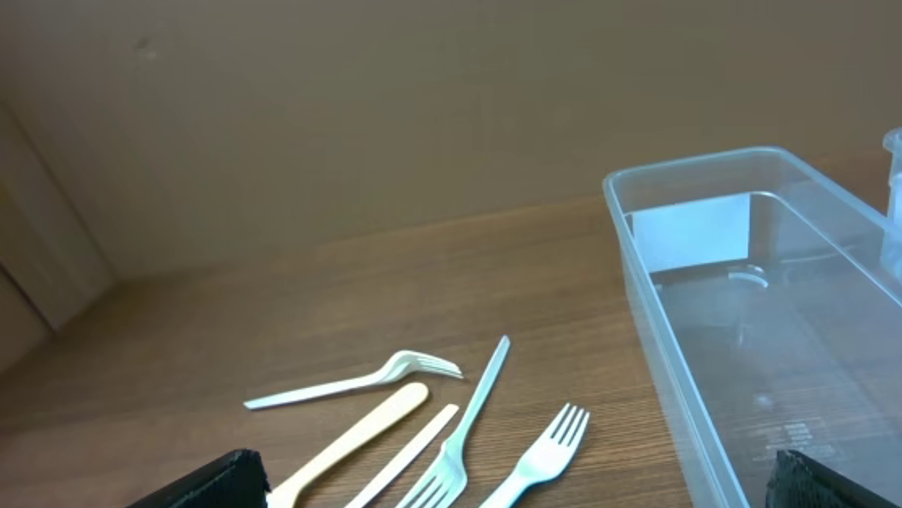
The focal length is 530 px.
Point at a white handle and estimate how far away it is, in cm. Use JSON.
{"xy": [409, 396], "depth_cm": 36.8}
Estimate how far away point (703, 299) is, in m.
0.41
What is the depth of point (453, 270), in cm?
51.8
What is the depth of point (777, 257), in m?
0.41
